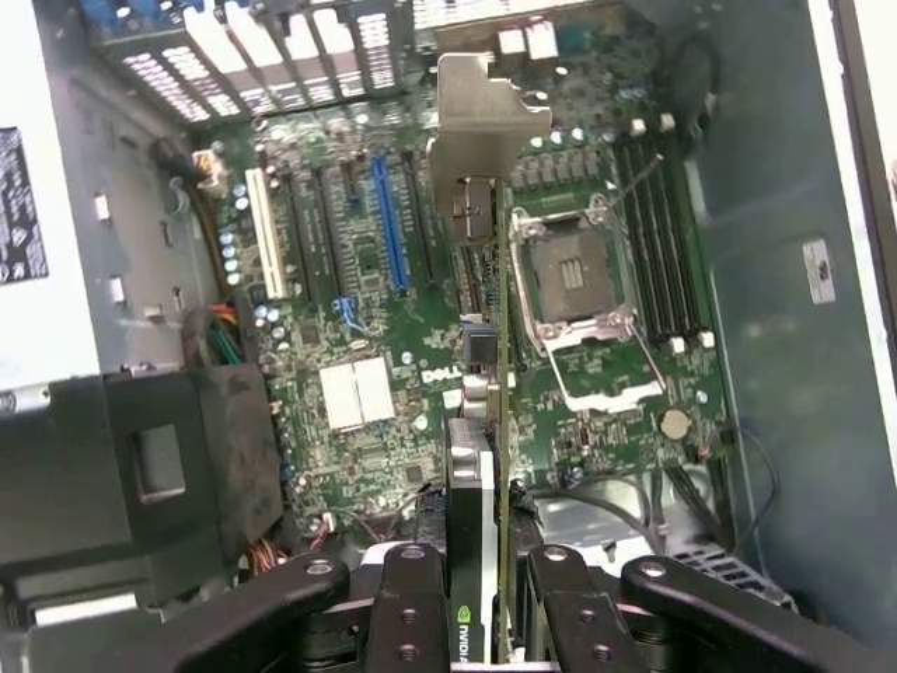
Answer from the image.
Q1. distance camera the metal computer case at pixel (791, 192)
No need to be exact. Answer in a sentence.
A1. It's roughly 28 cm from the lens.

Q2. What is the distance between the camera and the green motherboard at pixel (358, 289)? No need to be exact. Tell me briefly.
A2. 37 cm, roughly.

